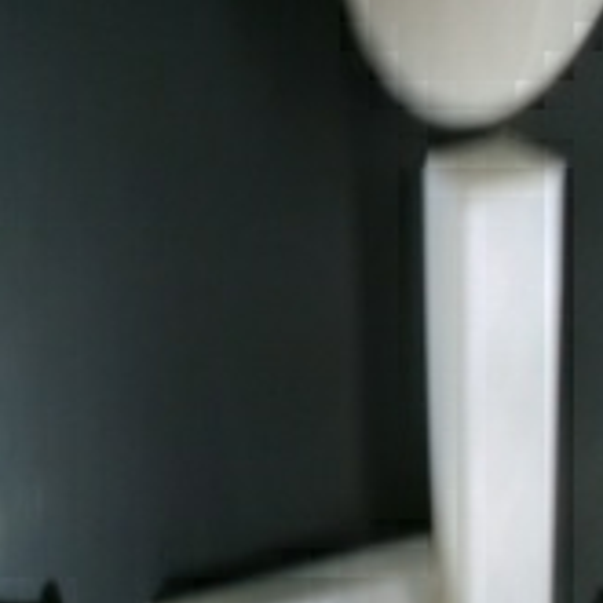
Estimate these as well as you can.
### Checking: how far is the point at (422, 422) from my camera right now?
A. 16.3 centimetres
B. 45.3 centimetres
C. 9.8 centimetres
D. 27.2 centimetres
A

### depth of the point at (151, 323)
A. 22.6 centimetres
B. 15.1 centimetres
B

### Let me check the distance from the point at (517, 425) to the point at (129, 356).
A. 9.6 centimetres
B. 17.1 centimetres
A

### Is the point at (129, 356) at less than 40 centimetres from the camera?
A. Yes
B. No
A

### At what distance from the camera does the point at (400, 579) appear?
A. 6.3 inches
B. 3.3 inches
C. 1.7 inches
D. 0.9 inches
A

